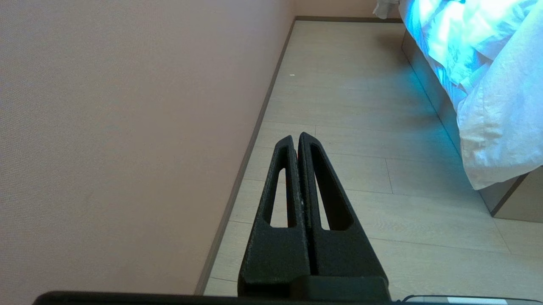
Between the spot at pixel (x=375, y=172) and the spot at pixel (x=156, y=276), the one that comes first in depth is the spot at pixel (x=156, y=276).
